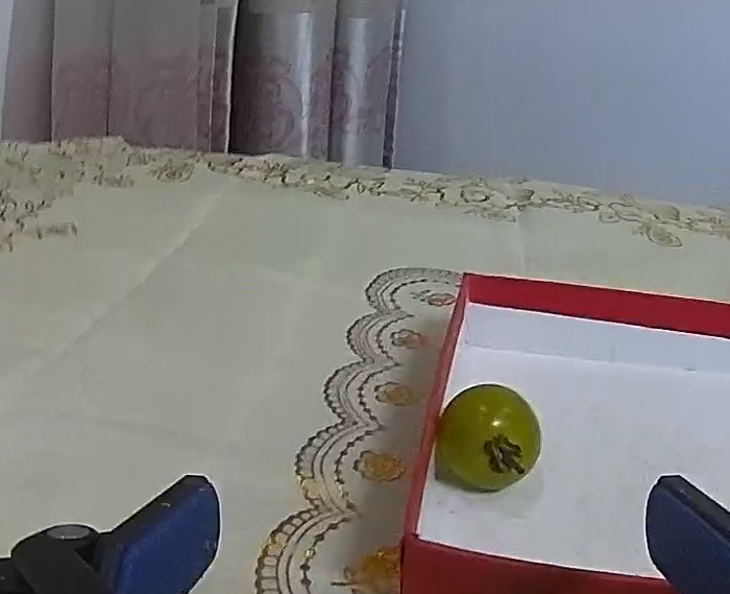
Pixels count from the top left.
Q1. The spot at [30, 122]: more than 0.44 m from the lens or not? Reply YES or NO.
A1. YES.

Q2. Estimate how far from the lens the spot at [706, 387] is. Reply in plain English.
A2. In camera coordinates, the spot at [706, 387] has a depth of 0.323 m.

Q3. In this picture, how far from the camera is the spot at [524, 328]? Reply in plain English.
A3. From the lens, the spot at [524, 328] is about 0.347 m away.

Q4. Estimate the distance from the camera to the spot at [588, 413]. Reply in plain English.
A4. The spot at [588, 413] sits 0.302 m from the camera.

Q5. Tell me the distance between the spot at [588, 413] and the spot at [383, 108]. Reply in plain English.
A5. The segment joining the spot at [588, 413] and the spot at [383, 108] has a length of 0.957 m.

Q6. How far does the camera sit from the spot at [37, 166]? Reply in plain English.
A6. The depth of the spot at [37, 166] is 0.574 m.

